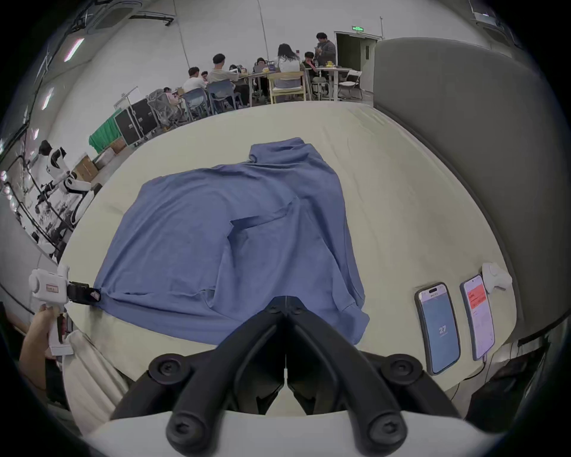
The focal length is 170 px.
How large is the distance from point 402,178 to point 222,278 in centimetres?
48.9

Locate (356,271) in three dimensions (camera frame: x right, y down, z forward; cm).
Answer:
(11.5, 6.9, 25.4)

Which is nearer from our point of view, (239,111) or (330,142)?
(330,142)

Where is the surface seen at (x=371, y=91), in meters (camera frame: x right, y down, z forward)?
(3.114, -4.991, 4.265)

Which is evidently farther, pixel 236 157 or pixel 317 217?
pixel 236 157

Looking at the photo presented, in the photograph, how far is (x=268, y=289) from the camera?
0.821ft

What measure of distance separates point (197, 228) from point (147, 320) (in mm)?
228

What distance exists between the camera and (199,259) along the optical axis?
0.300 m

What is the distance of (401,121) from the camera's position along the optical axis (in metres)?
0.633

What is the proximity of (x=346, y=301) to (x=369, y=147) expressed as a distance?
0.492 metres

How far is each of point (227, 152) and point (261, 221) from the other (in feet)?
1.220

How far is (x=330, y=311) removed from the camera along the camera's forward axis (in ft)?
0.749

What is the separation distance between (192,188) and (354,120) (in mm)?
749

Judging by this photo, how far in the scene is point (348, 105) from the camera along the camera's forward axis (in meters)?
0.856

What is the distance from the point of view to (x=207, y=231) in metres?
0.337

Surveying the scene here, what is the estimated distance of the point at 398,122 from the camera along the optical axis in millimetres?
664

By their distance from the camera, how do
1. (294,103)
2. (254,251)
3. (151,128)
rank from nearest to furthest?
1. (254,251)
2. (294,103)
3. (151,128)

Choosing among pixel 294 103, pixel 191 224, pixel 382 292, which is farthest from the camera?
pixel 294 103

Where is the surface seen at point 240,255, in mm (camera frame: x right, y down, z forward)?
(-80, 48, 294)

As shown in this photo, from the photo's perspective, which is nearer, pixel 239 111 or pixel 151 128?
pixel 239 111

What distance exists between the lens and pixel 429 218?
11.47 inches

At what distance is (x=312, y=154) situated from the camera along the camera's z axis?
0.466 m

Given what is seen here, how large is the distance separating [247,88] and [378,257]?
354.9 centimetres
